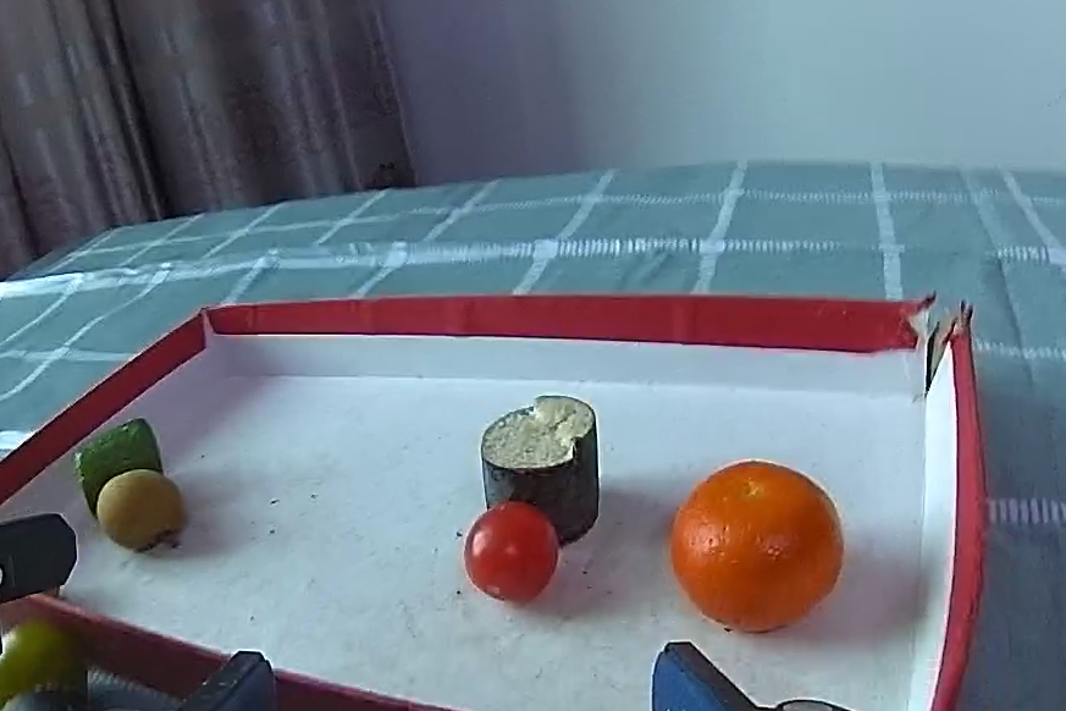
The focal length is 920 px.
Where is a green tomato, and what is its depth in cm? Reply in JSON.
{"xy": [37, 654], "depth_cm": 22.5}
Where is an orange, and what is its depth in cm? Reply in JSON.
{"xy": [756, 539], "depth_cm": 20.8}
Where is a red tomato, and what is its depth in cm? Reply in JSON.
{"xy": [512, 544], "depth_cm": 24.3}
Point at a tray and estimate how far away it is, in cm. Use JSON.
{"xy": [315, 434], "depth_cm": 35.5}
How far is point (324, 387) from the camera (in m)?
0.390
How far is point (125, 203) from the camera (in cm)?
101.0
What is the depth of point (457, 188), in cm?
64.7
